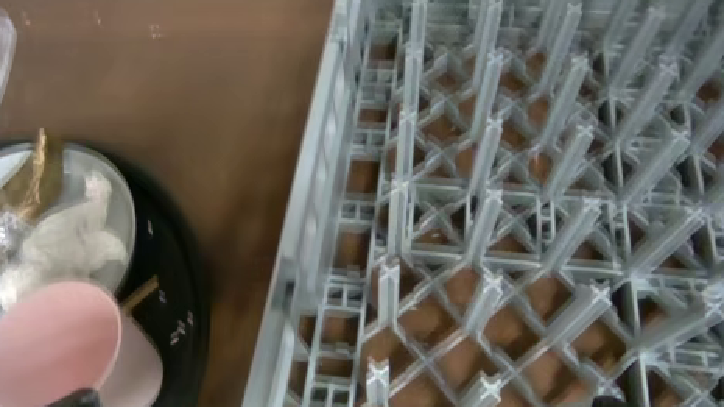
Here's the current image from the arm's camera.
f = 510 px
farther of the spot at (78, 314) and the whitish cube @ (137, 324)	no whitish cube in this image
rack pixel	(519, 187)
